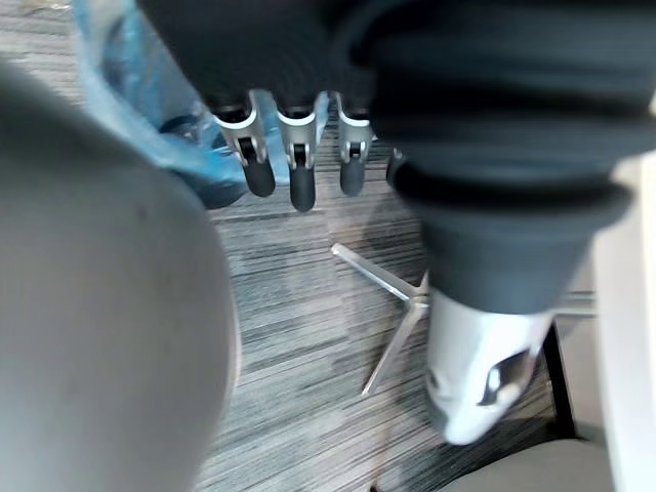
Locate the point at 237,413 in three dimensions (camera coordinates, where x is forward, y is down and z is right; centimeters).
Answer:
(54.3, 28.1, -17.7)

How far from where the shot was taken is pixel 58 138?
0.558 ft

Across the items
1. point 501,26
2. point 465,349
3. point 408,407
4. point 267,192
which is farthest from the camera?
point 408,407

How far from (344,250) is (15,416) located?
22.84 inches

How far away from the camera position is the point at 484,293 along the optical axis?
62mm

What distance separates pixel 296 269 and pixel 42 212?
0.50 meters

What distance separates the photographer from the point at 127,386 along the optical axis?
15.2cm

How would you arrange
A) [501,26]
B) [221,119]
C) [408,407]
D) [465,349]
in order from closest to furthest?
[501,26], [465,349], [221,119], [408,407]

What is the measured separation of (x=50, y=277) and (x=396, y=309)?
2.189ft

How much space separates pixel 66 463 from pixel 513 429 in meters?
1.01

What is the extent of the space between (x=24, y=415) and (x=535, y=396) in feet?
3.65

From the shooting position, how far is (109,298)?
0.15 m

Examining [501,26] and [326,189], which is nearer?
[501,26]

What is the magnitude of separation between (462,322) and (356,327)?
24.67 inches

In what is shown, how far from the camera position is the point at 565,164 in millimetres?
46

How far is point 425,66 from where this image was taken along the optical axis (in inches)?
1.90

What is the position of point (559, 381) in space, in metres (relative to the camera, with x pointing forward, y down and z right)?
(0.913, 0.379, 0.653)

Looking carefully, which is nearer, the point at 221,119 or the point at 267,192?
the point at 221,119

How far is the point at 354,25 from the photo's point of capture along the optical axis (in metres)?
0.05

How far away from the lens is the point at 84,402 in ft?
0.43

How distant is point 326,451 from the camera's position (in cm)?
61.0

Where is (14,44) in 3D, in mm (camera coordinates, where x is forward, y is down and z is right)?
(461, -322, -499)

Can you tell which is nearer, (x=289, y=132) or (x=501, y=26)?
(x=501, y=26)
